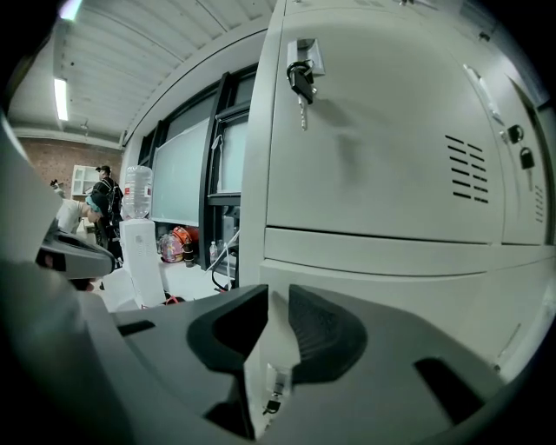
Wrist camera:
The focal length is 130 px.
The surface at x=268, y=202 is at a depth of 0.12m.
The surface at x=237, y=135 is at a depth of 1.04m.
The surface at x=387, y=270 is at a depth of 0.08m.
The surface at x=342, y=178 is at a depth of 0.10m.
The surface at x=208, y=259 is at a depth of 1.14m.
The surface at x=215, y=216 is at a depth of 1.17m.
